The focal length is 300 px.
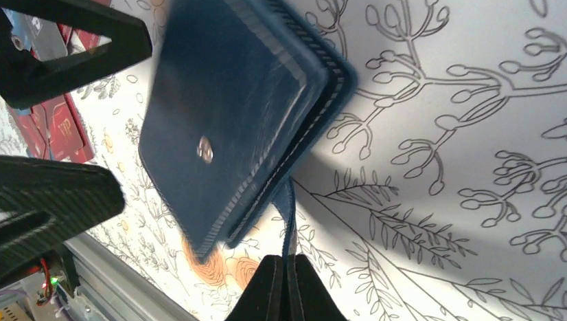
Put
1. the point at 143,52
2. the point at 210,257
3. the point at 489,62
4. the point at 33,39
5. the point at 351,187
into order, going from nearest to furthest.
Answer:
the point at 489,62, the point at 351,187, the point at 143,52, the point at 210,257, the point at 33,39

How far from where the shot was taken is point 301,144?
9.2 cm

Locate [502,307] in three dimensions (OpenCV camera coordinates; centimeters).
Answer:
(6.4, 4.3, 8.5)

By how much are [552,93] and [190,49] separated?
0.355 feet

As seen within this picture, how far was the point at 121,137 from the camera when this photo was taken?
19.3 cm

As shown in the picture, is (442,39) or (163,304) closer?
(442,39)

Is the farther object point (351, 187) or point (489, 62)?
point (351, 187)

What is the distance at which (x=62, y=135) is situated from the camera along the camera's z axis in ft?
0.819

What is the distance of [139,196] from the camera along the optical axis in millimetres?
201

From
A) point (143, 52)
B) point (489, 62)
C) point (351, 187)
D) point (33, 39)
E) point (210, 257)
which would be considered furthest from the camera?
point (33, 39)

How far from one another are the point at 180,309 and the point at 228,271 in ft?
0.289

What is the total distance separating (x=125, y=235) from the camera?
23.7cm

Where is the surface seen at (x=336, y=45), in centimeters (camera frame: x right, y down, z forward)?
(1.6, -3.6, 9.2)

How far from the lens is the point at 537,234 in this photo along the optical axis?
0.247 feet

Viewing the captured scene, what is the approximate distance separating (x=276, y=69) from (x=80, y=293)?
409mm

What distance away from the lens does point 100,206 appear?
7.9 centimetres

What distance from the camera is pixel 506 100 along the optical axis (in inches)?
2.81

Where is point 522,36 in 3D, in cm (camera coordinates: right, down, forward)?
(5.4, -2.8, 6.7)

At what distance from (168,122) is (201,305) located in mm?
134

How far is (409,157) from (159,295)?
23.3cm

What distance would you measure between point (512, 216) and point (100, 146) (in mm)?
242

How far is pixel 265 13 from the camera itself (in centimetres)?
8.8
